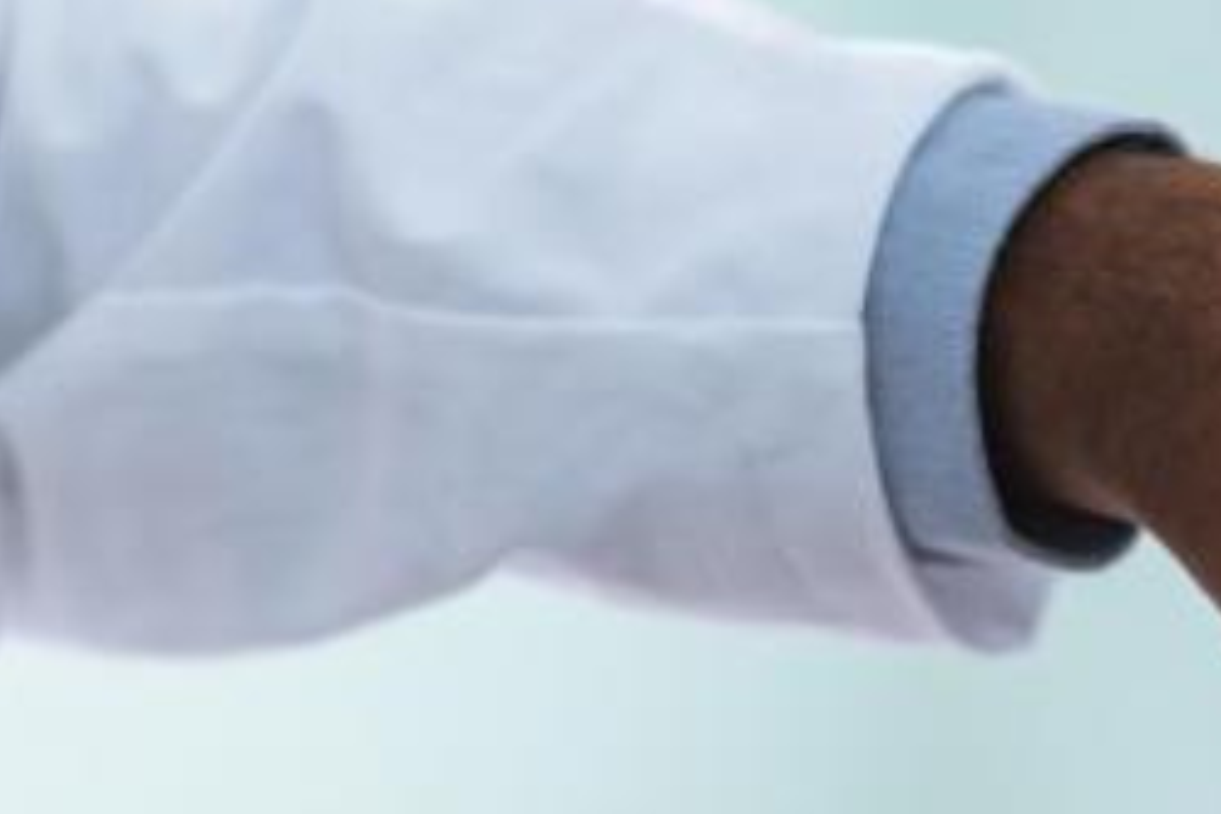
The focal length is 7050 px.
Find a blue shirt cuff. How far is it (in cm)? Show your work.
Position in the image: (956, 320)
Edges: (951, 564), (985, 91)
Size in pixels = √((985 - 951)² + (564 - 91)²) = 474 px
Physical size ≈ 7.5 cm
Distance from the camera = focal length × physical size / size in pixels = 7050 × 7.5 / 474 = 111.6 cm
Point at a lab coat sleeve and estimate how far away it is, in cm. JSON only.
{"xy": [257, 293], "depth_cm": 116.3}
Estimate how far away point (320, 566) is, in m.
1.18
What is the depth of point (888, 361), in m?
1.13
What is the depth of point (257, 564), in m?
1.19
